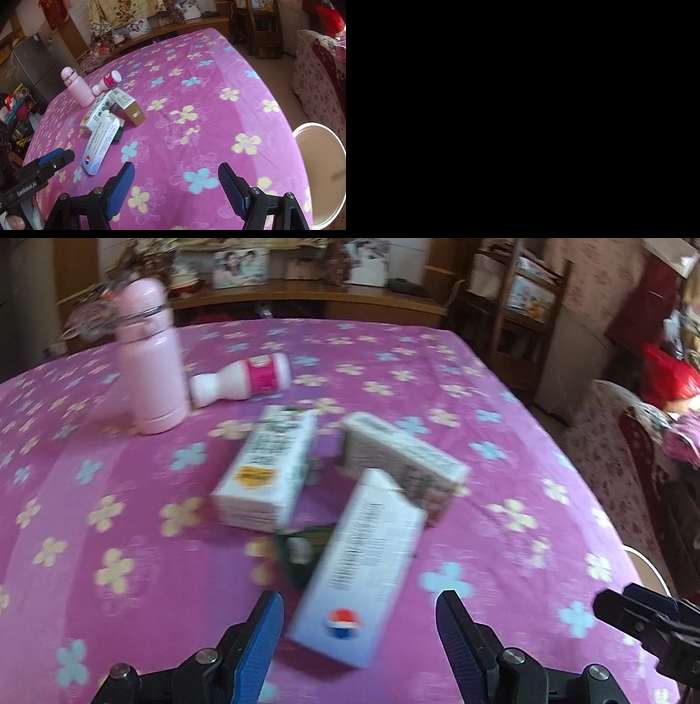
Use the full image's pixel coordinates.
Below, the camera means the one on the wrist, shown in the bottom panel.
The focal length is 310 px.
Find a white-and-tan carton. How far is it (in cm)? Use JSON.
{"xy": [403, 463], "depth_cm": 22.5}
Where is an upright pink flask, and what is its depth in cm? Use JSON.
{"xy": [149, 358], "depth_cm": 21.2}
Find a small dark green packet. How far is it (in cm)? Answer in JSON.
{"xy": [303, 549], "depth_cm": 20.1}
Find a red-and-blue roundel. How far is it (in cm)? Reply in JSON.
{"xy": [344, 623], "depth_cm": 16.2}
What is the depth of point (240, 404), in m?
0.32
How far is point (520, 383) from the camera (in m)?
1.25
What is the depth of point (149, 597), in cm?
17.2
